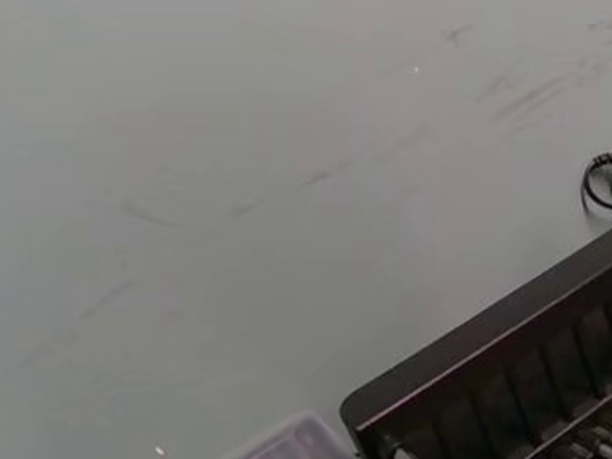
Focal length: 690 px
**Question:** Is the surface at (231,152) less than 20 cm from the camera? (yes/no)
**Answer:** No

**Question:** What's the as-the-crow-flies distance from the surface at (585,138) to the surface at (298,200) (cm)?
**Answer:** Around 21.9 cm

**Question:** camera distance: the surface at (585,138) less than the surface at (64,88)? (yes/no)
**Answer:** No

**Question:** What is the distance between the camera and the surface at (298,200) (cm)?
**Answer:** Around 41.5 cm

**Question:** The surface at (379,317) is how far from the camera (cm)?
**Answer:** Around 45.5 cm

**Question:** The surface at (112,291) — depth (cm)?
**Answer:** Around 40.0 cm

